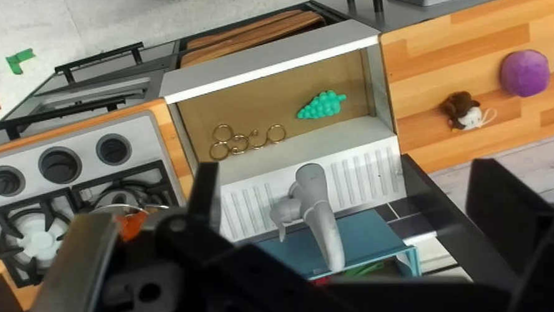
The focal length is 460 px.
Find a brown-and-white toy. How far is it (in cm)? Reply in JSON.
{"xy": [461, 110], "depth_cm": 66.6}
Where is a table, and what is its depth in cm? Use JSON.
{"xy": [432, 55], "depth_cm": 67.5}
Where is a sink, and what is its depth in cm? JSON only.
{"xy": [270, 59], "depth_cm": 74.6}
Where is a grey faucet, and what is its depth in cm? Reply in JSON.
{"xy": [312, 199], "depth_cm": 60.7}
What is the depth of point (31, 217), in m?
0.675
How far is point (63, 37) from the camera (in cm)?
117.5
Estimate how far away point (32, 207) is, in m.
0.666
